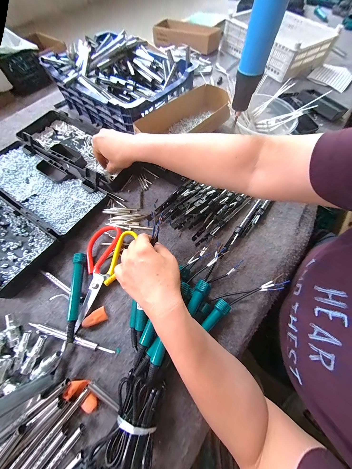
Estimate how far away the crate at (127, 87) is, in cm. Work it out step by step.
Edges: (41, 65), (197, 65)
Real span ≈ 45.0 cm
Apparent span = 197 - 41 = 156 px
Focal length ≈ 160 px
Distance = focal length × real span / apparent span = 160 × 45.0 / 156 = 46.2 cm
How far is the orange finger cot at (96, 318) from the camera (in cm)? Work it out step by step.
Edges: (81, 324), (106, 312)
Real span ≈ 4.8 cm
Apparent span = √((106 - 81)² + (324 - 312)²) = 28 px
Distance = focal length × real span / apparent span = 160 × 4.8 / 28 = 27.4 cm
